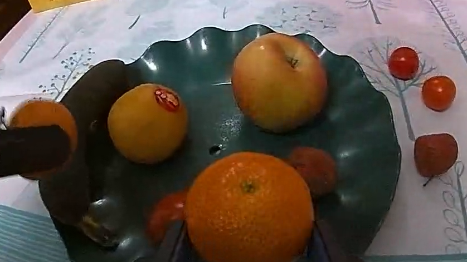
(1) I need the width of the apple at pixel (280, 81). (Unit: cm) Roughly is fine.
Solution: ~6 cm
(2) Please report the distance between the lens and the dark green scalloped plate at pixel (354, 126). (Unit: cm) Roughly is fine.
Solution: ~23 cm
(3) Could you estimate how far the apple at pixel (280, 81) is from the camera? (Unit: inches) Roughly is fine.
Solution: ~8 in
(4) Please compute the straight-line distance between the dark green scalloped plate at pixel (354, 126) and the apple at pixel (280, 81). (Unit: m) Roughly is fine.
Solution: ~0.07 m
